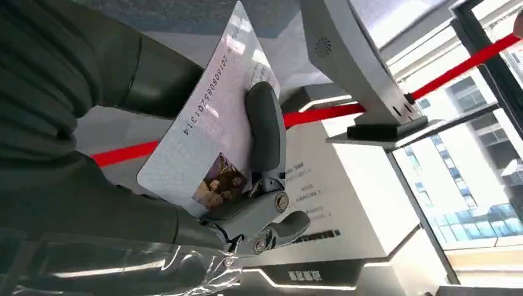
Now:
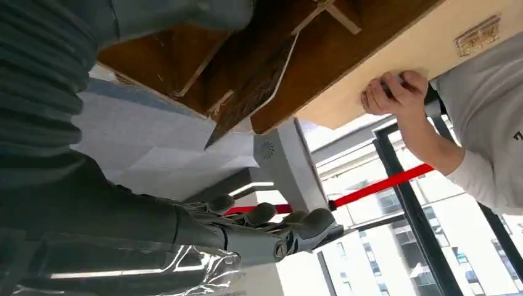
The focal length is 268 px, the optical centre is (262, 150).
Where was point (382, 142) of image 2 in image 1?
[464, 22]
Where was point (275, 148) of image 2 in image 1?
[334, 42]
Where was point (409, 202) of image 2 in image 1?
[504, 87]
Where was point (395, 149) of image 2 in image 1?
[483, 27]
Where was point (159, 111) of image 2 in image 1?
[200, 37]
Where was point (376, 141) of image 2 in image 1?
[456, 21]
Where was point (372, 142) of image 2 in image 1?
[451, 24]
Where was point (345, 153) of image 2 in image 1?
[414, 46]
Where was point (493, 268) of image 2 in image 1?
out of view
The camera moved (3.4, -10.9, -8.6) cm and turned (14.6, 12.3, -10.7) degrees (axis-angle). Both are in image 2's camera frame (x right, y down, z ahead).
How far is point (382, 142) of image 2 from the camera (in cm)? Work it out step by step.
Match in image 1: (464, 22)
Lens distortion: small
With the camera's turn undone = (464, 22) rotated by (-14.6, -12.3, 10.7) degrees = (387, 135)
Shift in y = 135 - 142 = -7 px, too small to triangulate
Depth ≈ 335.7 cm
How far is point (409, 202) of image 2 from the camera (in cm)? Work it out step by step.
Match in image 1: (504, 87)
Lens distortion: small
With the camera's turn undone = (504, 87) rotated by (-14.6, -12.3, 10.7) degrees = (415, 194)
Shift in y = 194 - 202 = -8 px, too small to triangulate
Depth ≈ 309.2 cm
